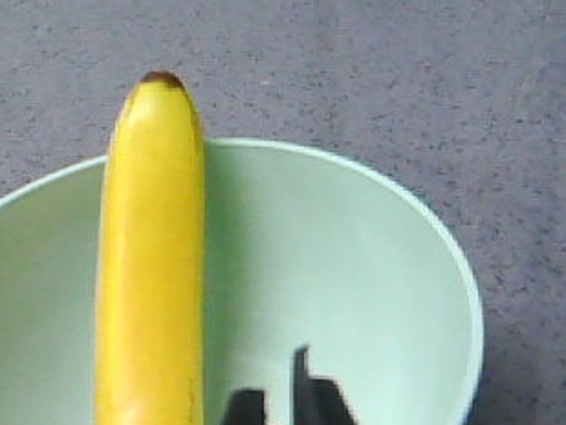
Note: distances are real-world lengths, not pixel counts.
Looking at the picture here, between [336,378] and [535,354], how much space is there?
0.295ft

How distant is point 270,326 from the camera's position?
37.8cm

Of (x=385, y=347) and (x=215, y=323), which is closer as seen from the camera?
(x=385, y=347)

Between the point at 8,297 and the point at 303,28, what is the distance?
347 millimetres

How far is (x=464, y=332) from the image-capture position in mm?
275

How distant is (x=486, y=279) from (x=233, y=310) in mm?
123

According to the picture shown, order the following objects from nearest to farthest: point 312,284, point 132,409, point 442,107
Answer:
1. point 132,409
2. point 312,284
3. point 442,107

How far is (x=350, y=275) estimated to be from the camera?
35.4cm

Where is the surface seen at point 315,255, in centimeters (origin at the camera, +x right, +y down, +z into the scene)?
(1.3, 1.7, 36.3)

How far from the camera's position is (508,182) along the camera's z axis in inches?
18.74

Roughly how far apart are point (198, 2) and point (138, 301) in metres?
0.402

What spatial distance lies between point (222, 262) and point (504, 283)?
135 mm

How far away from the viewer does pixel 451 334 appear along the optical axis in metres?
0.288

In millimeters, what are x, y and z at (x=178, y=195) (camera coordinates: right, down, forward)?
(-38, -6, 327)

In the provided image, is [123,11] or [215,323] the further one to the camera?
[123,11]

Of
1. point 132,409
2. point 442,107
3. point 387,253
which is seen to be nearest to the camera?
point 132,409

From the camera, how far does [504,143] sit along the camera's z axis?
0.502 metres

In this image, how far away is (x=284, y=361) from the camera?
1.222 ft

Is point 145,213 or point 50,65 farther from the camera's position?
point 50,65

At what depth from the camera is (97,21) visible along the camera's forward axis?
0.669m

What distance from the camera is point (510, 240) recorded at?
441 millimetres

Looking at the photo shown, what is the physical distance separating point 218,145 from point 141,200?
0.154 ft

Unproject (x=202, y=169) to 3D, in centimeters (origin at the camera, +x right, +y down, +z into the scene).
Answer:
(-3.0, -1.6, 33.7)
